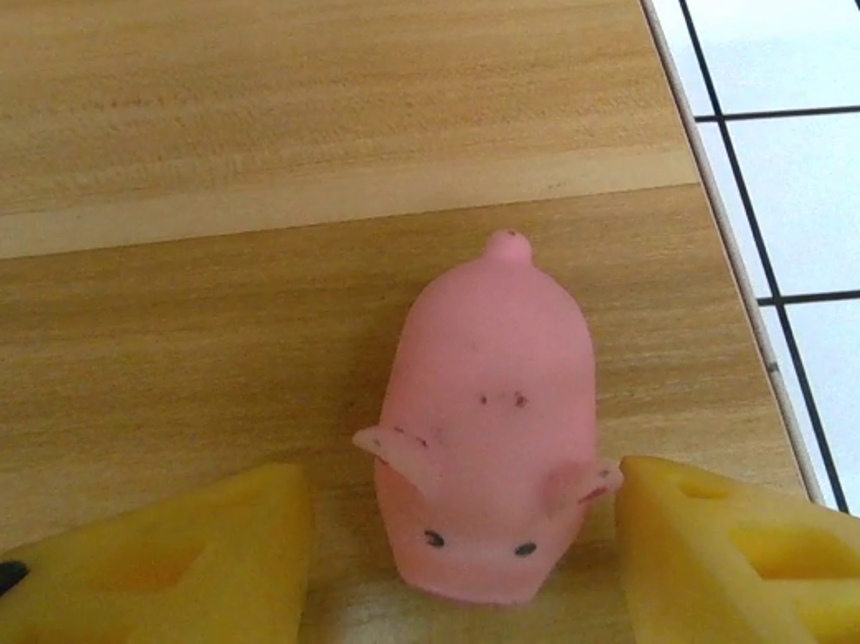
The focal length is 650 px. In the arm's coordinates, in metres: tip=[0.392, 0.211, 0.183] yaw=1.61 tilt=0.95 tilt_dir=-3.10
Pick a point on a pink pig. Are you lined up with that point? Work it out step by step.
Pink pig: at (491, 415)
Going straight down, the gripper lands at: (463, 495)
Error right in the picture ~ 0.004 m
Error up in the picture ~ 0.007 m
Picture right, in the arm's axes = (cos(yaw), sin(yaw)) = (cos(1.61), sin(1.61)) = (-0.039, 0.999)
Picture up, in the arm's axes = (-sin(yaw), cos(yaw)) = (-0.999, -0.039)
Move = error right * picture right + error up * picture up = 0.004 * (-0.039, 0.999) + 0.007 * (-0.999, -0.039) = (-0.007, 0.004) m
Target = tip + move = (0.392, 0.211) + (-0.007, 0.004) = (0.385, 0.215) m
Length of the move = sqrt((-0.007)**2 + 0.004**2) = 0.008 m
Lined up (within 0.02 m)? 0.008 < 0.02, so yes
